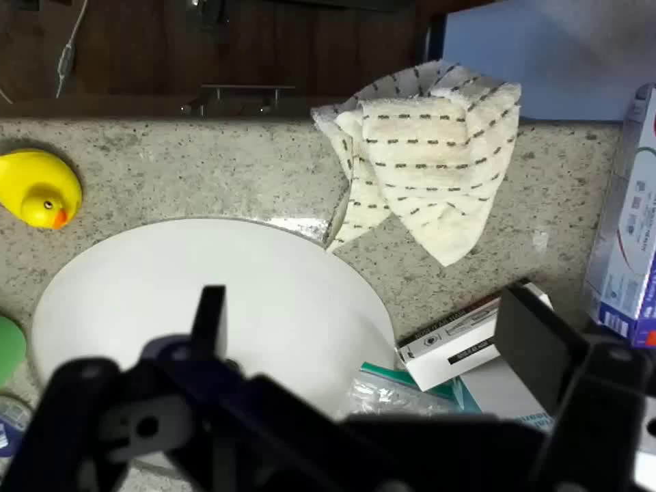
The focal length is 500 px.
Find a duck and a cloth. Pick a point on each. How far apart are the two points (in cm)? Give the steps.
Duck: pixel (33, 180), depth: about 46.9 cm
Cloth: pixel (421, 134), depth: about 46.0 cm
Offset in the image plane: about 36.3 cm
Depth offset = 46.9 - 46.0 = 0.9 cm
Straight-line distance = sqrt(offset in the image plane^2 + depth offset^2) = sqrt(36.3^2 + 0.9^2) = 36.3 cm
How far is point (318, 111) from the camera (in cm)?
49.6
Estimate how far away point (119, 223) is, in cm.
52.3
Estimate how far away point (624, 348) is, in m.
0.12
